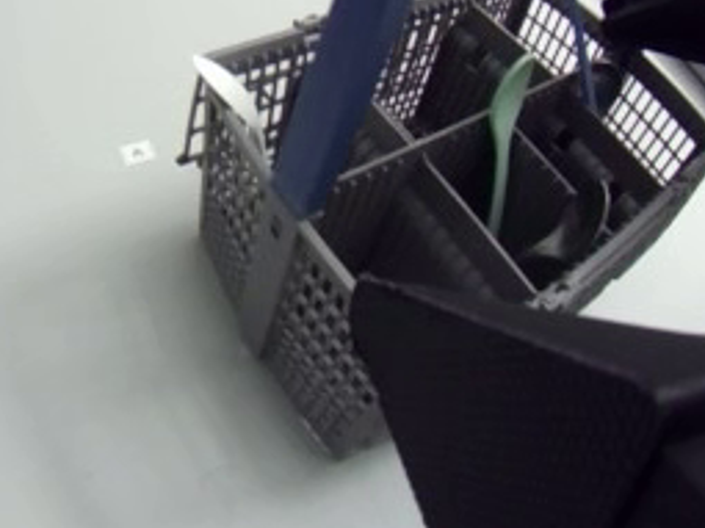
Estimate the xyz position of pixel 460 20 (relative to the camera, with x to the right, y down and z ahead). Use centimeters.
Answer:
(6.0, -12.0, 30.4)

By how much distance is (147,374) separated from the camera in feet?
0.908

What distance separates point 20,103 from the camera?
33.8 cm

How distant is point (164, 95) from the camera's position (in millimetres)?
369

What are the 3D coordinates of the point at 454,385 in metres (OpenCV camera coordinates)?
(0.016, 0.018, 0.091)

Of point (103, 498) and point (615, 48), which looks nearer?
point (103, 498)

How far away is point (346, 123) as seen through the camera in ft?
0.568

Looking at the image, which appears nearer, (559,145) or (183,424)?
(183,424)

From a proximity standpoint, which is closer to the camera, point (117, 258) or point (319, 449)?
point (319, 449)

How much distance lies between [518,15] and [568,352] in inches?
12.13

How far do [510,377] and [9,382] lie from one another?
9.87 inches

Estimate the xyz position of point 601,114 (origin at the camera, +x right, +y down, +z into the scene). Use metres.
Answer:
(0.138, -0.072, 0.316)

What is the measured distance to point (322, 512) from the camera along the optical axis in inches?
10.44

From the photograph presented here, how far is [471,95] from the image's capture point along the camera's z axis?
0.318 meters

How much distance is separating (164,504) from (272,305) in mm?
99

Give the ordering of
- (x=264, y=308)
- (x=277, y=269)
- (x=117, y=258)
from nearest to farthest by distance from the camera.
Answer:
1. (x=277, y=269)
2. (x=264, y=308)
3. (x=117, y=258)

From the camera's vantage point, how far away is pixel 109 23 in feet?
1.289

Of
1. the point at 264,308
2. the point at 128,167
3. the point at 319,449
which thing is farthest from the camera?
the point at 128,167

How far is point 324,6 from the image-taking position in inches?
17.87

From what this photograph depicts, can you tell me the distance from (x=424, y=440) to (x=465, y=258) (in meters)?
0.167

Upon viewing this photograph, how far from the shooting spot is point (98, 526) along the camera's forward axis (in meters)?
0.236

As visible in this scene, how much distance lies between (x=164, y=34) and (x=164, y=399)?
0.260 meters

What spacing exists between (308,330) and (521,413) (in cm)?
16.5
